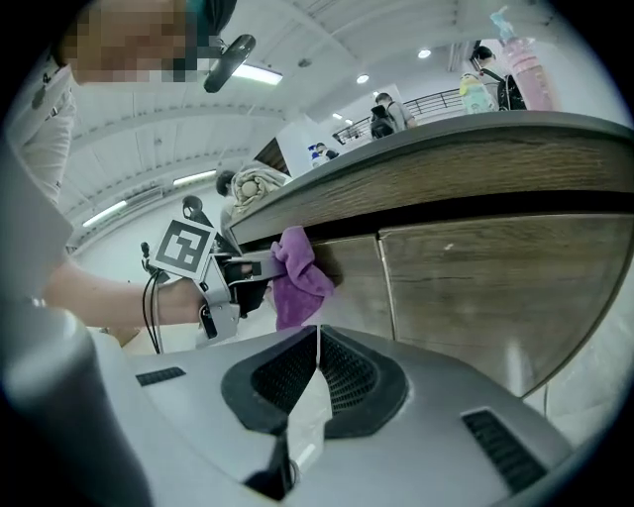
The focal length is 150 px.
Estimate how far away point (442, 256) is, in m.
0.131
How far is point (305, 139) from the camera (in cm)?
264.0
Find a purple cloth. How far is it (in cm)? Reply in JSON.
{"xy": [300, 291], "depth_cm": 23.1}
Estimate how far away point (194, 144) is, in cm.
219.1
